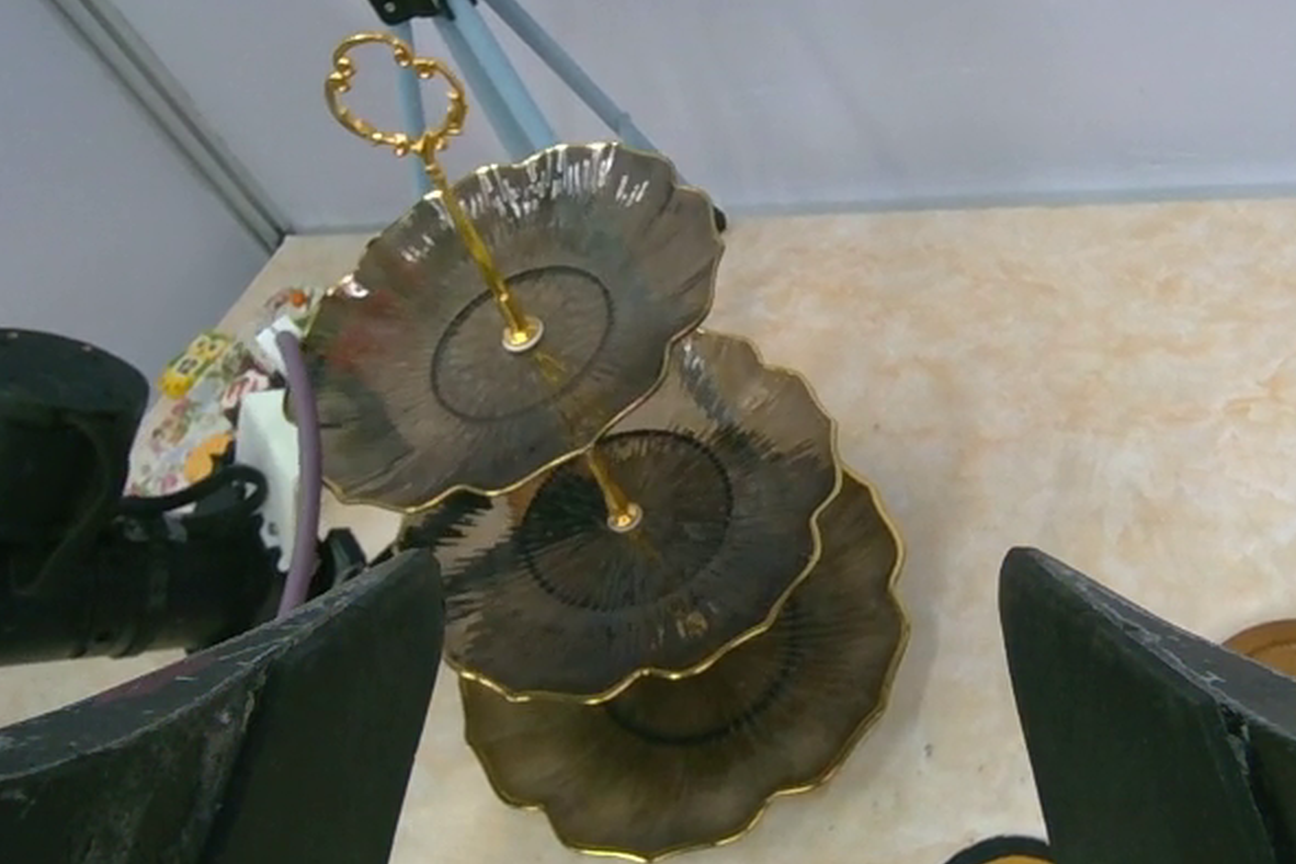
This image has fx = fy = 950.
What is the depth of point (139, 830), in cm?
7.2
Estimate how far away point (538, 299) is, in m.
0.357
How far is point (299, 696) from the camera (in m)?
0.098
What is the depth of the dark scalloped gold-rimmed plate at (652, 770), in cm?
46.8
